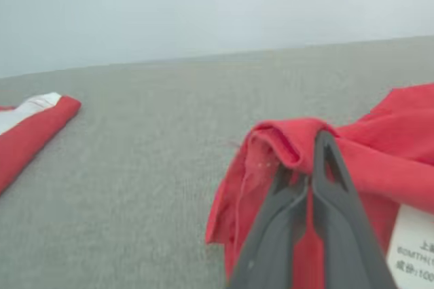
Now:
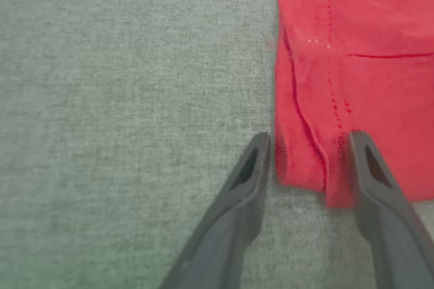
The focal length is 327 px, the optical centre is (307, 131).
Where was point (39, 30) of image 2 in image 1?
[140, 222]
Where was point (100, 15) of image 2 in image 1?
[173, 203]
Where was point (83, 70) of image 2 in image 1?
[170, 244]
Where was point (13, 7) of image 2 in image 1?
[122, 209]
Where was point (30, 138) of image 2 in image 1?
out of view
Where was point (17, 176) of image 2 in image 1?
out of view
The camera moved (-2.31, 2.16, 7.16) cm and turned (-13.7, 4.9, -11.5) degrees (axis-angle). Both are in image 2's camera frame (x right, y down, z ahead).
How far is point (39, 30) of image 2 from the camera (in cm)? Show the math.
Match in image 1: (140, 222)
Lens distortion: too large to triangulate
Estimated depth ≈ 10.8 cm
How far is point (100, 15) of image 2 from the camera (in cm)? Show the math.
Match in image 1: (173, 203)
Lens distortion: too large to triangulate
Estimated depth ≈ 11.7 cm
